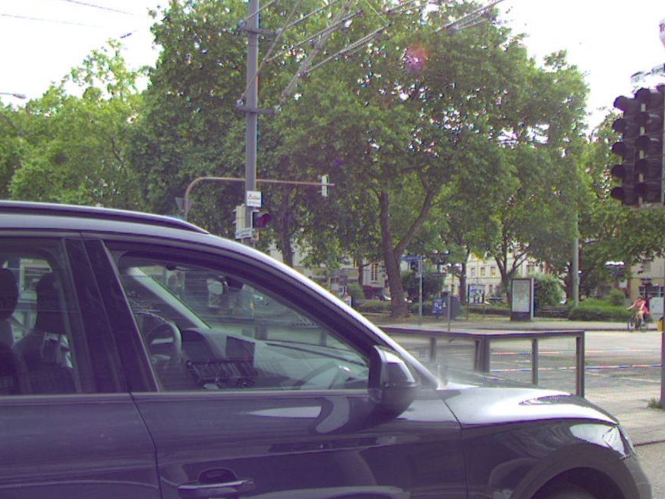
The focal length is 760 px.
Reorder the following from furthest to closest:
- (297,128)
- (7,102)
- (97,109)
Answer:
(7,102) → (97,109) → (297,128)

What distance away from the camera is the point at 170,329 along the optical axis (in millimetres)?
3806

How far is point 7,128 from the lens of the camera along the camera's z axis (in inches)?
2468

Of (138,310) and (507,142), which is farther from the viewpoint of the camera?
(507,142)

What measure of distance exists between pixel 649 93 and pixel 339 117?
26.0 m

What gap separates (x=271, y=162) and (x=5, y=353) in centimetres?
3905

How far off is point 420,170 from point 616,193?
35.5 meters

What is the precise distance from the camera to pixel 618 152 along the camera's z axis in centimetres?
1013

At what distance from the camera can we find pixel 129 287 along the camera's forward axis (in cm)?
333

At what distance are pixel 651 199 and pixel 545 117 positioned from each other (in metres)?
35.5

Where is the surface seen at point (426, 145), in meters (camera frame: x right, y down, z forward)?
(4.35, -4.82, 37.72)

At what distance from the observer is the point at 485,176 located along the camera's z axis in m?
37.5

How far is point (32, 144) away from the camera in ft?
187

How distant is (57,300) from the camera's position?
1919 millimetres

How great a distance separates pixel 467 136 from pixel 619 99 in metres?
26.9

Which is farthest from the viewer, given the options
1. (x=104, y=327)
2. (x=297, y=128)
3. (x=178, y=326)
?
(x=297, y=128)

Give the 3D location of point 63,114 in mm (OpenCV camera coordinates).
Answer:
(-18445, -8923, 50301)

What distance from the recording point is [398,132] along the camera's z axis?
35205 millimetres

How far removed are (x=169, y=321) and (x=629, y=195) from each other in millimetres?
7751

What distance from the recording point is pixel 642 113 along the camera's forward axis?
9.72 m

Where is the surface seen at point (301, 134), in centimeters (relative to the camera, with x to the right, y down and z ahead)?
(-159, -525, 3633)

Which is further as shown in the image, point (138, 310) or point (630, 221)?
point (630, 221)

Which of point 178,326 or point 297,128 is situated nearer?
point 178,326
